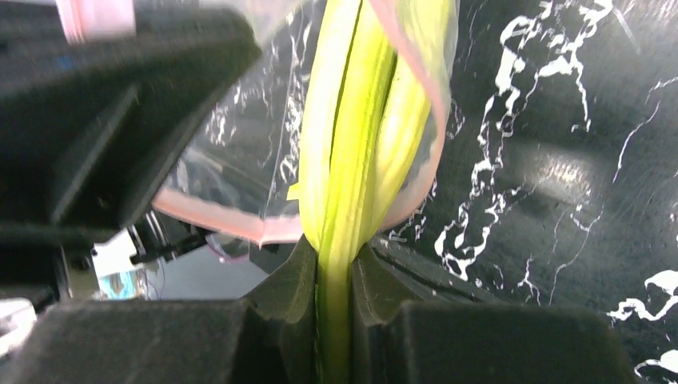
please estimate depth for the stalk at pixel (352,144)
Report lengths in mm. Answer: About 111 mm.
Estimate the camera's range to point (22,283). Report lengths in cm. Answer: About 10.2 cm.
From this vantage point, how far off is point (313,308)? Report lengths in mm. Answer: About 95 mm.
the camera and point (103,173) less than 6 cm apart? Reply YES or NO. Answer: NO.
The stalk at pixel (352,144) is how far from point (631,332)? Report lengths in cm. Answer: About 27.9 cm.
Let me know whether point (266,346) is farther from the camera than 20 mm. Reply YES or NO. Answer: YES.
